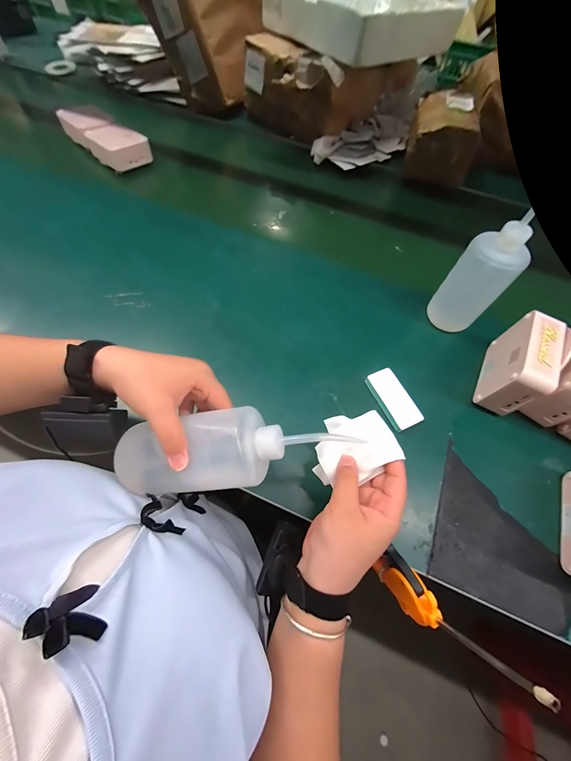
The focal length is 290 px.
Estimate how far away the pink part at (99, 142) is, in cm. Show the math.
Endpoints: (56, 111), (148, 164)
Real size ≈ 26.1 cm
Size in pixels = √((148 - 56)² + (164 - 111)²) = 106 px
Distance from the camera = focal length × real size / size in pixels = 290 × 26.1 / 106 = 71.4 cm
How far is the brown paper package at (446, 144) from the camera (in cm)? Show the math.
Endpoints: (442, 90), (442, 187)
Real size ≈ 23.1 cm
Size in pixels = 187 - 90 = 97 px
Distance from the camera = focal length × real size / size in pixels = 290 × 23.1 / 97 = 69.1 cm
